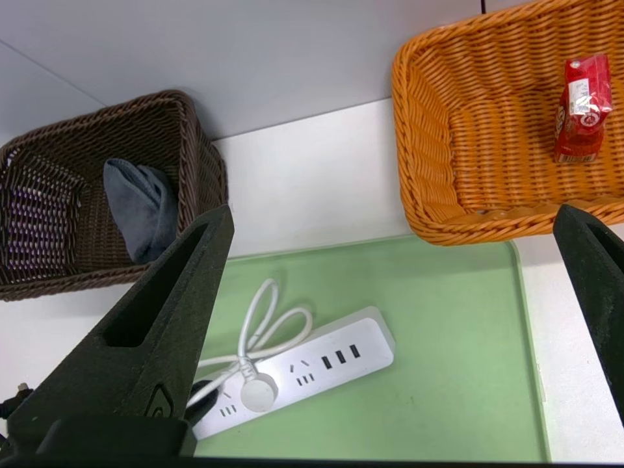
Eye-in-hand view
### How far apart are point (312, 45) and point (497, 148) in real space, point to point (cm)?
20.1 centimeters

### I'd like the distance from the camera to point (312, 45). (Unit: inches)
15.5 inches

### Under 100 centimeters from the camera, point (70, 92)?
yes

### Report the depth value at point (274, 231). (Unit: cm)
48.9 centimeters

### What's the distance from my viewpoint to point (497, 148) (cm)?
39.3 centimeters

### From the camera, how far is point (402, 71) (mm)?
371 millimeters

